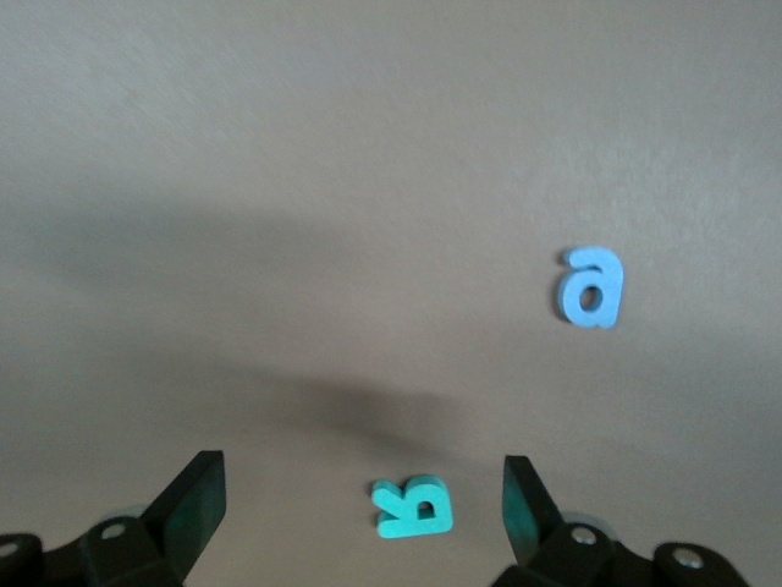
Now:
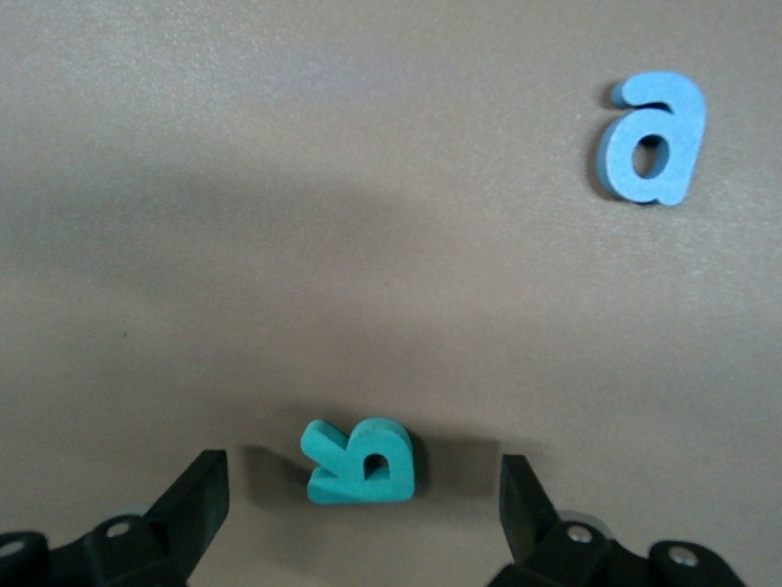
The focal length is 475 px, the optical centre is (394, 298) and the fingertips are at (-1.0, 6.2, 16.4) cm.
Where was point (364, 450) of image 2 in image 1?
[416, 498]
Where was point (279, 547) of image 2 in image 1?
[358, 571]
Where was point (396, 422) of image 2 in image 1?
[436, 477]
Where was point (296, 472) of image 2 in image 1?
[368, 517]
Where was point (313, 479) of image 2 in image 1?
[382, 522]
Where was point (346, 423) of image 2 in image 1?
[402, 481]
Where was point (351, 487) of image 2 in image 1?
[409, 525]
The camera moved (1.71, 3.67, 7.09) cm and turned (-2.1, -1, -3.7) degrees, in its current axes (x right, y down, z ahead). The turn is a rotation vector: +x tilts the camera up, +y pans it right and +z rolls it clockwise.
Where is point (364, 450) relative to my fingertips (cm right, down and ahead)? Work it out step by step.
Same point in image 1: (416, 498)
Lens distortion: small
Without the rotation = (416, 498) rotated by (2.1, 1, 3.7) degrees = (412, 479)
Shift in x = 412 - 364 = 48 px
Pixels from centre = 412 - 394 = 18 px
Depth = (focal length × move right - pixels from centre × move ahead) / shift = (475 × 1.71 - 18 × 7.09) / 48 = (812.25 - 127.62) / 48 = 684.63 / 48 = 14.3 cm
Right of the camera = (x - centre x) × depth / focal length = (364 - 394) × 14.3 / 475 = -0.9 cm
Down from the camera = (y - centre y) × depth / focal length = (450 - 298) × 14.3 / 475 = 4.6 cm
From the fingertips = (right, down, depth) - fingertips = (-0.9, 4.6, 14.3) - (-1.0, 6.2, 16.4) = (0.1, -1.6, -2.1) cm
Is that point where the fingertips would close? no
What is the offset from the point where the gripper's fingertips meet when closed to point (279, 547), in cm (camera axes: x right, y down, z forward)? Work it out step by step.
Same point in image 1: (358, 571)
Lens distortion: small
Without the rotation = (358, 571) rotated by (2.1, 1, 3.7) degrees = (350, 545)
Shift in x = 350 - 279 = 71 px
Pixels from centre = 350 - 394 = -44 px
Depth = (focal length × move right - pixels from centre × move ahead) / shift = (475 × 1.71 - (-44) × 7.09) / 71 = (812.25 - (-311.96)) / 71 = 1124.21 / 71 = 15.8 cm
Right of the camera = (x - centre x) × depth / focal length = (279 - 394) × 15.8 / 475 = -3.8 cm
Down from the camera = (y - centre y) × depth / focal length = (547 - 298) × 15.8 / 475 = 8.3 cm
From the fingertips = (right, down, depth) - fingertips = (-3.8, 8.3, 15.8) - (-1.0, 6.2, 16.4) = (-2.8, 2.1, -0.6) cm
Is that point where the fingertips would close? no
